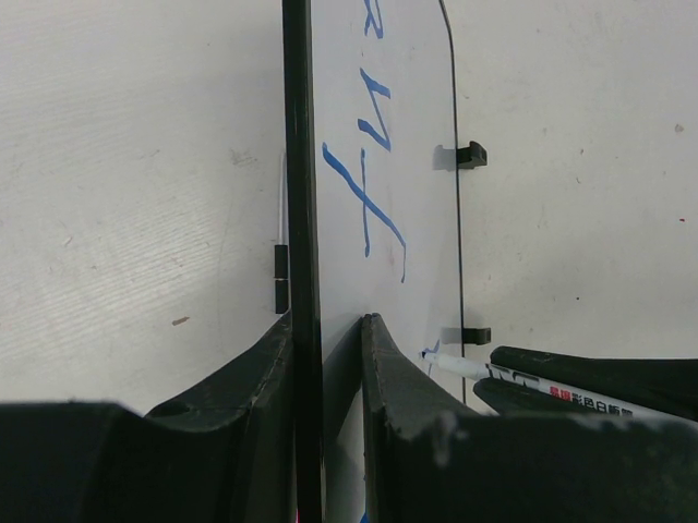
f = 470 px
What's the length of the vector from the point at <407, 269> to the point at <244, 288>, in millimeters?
183 millimeters

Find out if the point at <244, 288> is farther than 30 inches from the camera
No

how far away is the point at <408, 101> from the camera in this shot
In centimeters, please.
22.3 centimeters

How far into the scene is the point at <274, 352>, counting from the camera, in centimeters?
10.5 centimeters

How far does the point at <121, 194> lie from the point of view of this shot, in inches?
13.0 inches

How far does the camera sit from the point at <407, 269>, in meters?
0.204 meters

